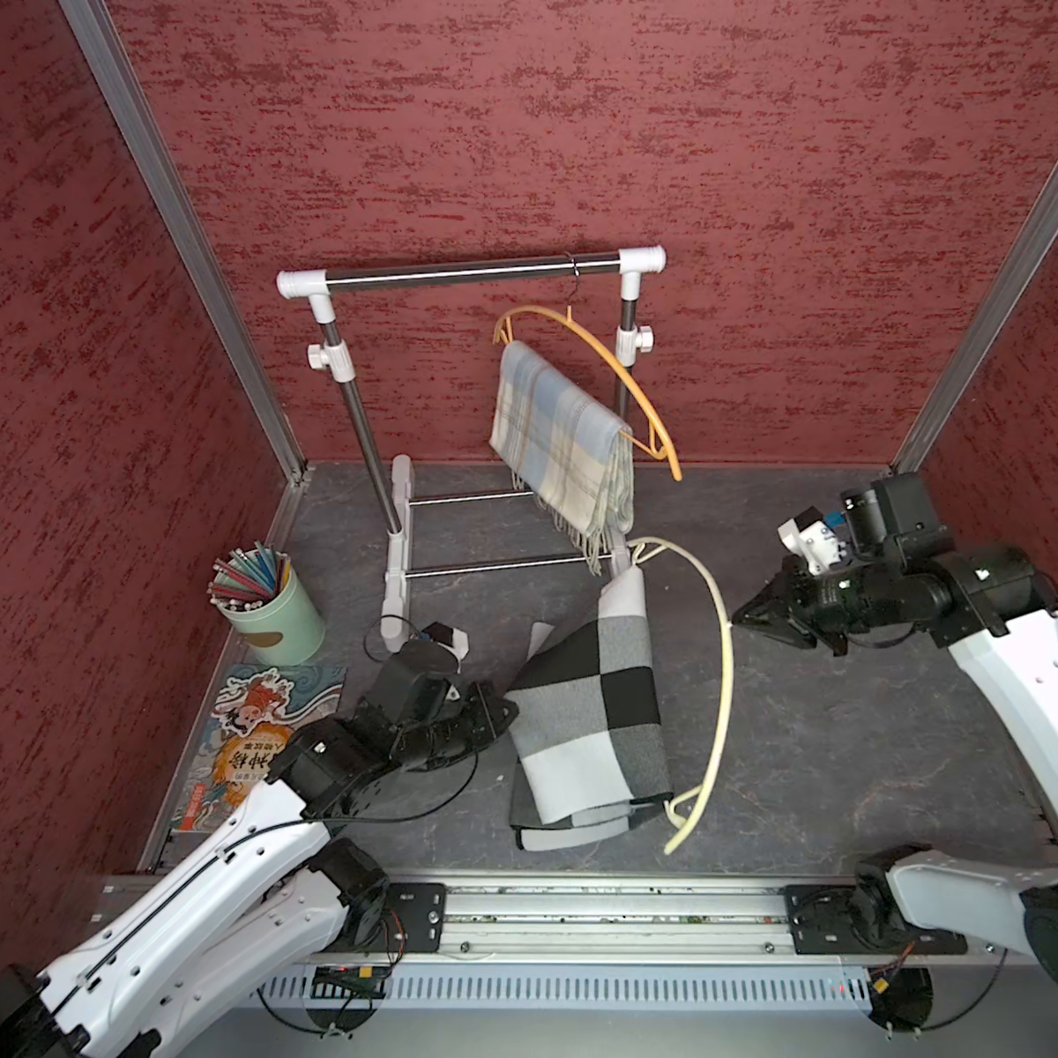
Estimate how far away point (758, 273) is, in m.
0.97
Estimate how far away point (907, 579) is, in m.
0.50
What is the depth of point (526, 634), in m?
0.99
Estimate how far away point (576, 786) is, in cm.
73.4
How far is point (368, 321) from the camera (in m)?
1.03
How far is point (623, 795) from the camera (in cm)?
69.1
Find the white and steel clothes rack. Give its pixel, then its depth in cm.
(390, 484), 115.5 cm
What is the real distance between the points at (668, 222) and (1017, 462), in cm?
63.6
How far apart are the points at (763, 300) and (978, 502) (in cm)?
49.2
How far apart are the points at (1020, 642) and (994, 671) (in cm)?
2.7
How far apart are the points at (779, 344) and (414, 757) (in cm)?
85.0
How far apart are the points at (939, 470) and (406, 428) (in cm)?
98.8
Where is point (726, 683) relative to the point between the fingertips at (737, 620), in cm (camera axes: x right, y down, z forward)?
-1.8, 6.2, -2.8
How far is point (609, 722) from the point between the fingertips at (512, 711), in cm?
11.8
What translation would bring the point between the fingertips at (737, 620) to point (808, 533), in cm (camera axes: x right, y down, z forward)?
6.6, -9.4, -3.1
